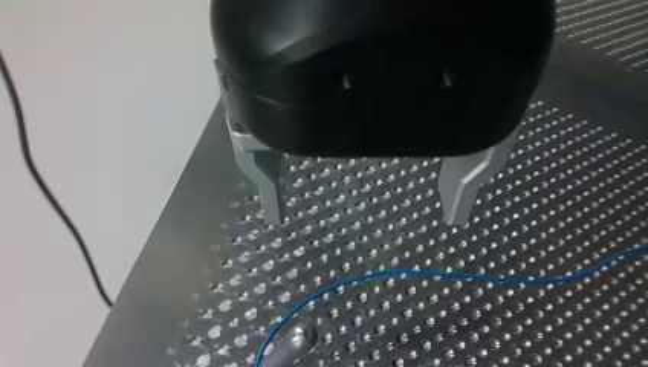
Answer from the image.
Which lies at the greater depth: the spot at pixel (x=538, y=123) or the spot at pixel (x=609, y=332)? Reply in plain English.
The spot at pixel (x=538, y=123), it's more distant.

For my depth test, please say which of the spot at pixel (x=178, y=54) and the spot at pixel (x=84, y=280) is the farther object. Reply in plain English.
The spot at pixel (x=178, y=54) is farther.

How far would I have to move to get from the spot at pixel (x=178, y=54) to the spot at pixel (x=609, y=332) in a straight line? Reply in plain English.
Around 472mm.

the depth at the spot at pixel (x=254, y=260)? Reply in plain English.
Around 366mm.

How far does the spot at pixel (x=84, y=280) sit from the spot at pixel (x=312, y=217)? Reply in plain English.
About 176mm.

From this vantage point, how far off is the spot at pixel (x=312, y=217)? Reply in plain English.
I'd estimate 395mm.

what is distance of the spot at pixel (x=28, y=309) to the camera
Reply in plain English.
311mm, roughly.

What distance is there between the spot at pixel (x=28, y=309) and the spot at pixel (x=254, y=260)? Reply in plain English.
roughly 154mm

